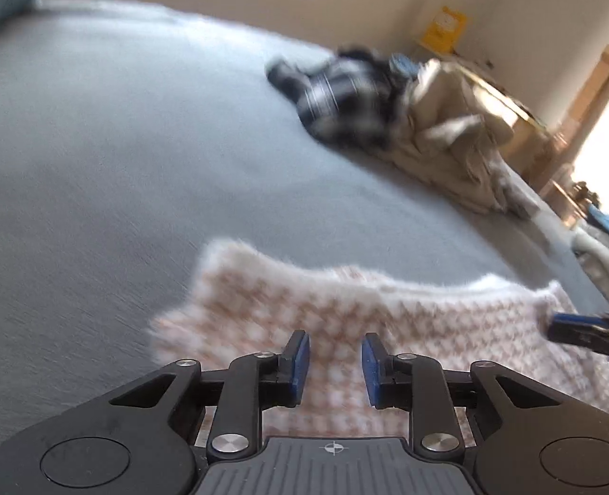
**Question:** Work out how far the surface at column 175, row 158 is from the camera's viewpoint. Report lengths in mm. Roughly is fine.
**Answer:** 286 mm.

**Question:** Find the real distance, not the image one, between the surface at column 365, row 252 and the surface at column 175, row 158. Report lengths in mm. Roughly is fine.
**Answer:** 183 mm.

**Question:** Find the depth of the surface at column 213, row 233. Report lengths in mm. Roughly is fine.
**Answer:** 242 mm.

